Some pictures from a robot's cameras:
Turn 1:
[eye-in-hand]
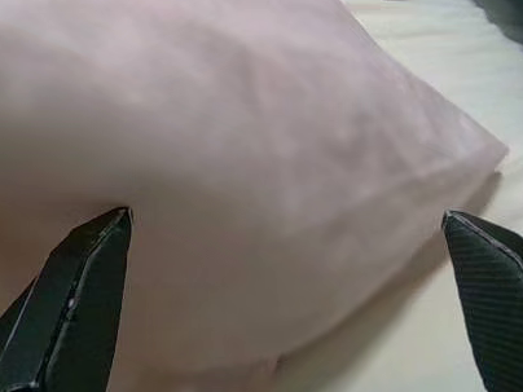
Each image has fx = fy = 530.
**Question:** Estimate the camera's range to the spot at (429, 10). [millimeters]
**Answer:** 498 mm

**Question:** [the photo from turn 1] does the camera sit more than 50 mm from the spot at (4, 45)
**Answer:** yes

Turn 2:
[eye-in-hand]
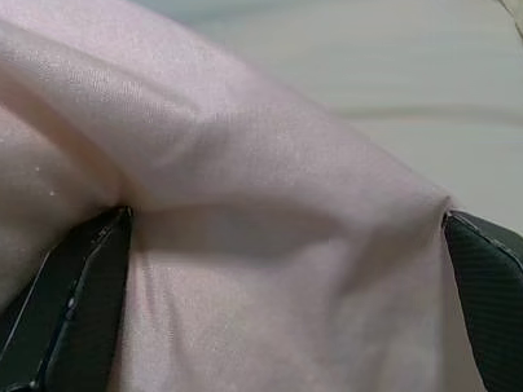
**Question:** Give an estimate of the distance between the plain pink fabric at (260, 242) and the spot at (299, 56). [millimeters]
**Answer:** 746 mm

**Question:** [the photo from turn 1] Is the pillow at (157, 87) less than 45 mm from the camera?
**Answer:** no

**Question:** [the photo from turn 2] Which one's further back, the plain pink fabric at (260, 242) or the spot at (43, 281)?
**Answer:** the plain pink fabric at (260, 242)

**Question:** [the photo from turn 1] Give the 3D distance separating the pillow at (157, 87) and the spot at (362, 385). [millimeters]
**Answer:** 216 mm

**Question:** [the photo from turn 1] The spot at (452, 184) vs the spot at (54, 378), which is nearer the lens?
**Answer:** the spot at (54, 378)

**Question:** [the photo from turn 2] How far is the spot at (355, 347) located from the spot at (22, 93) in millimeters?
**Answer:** 80 mm

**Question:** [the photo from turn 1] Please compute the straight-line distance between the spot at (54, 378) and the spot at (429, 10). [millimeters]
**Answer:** 508 mm

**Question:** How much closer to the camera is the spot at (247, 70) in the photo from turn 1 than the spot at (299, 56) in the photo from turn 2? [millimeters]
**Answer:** 670 mm

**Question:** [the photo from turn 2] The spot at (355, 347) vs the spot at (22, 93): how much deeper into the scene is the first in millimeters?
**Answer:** 28 mm

